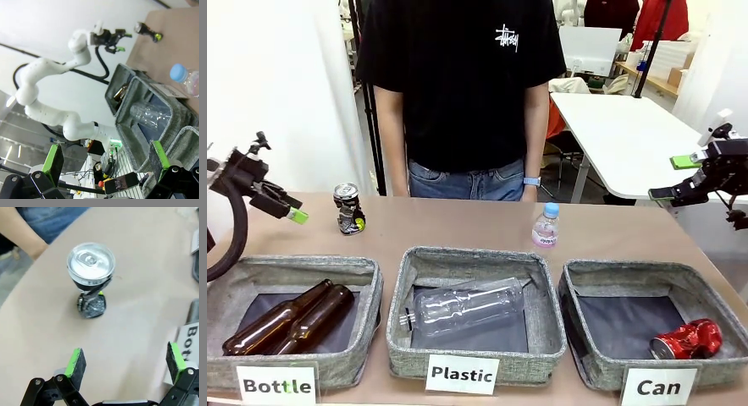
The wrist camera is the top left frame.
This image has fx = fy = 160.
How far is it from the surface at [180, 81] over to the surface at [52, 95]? 160 centimetres
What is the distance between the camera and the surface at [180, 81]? 27 centimetres
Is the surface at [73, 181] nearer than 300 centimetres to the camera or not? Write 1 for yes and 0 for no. 1
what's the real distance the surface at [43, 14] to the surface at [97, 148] 205 centimetres
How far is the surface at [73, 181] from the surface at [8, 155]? 311 centimetres
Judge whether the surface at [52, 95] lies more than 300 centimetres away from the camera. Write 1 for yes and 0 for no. 0
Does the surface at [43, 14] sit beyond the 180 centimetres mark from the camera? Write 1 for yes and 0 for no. 0
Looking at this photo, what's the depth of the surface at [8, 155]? 345 centimetres
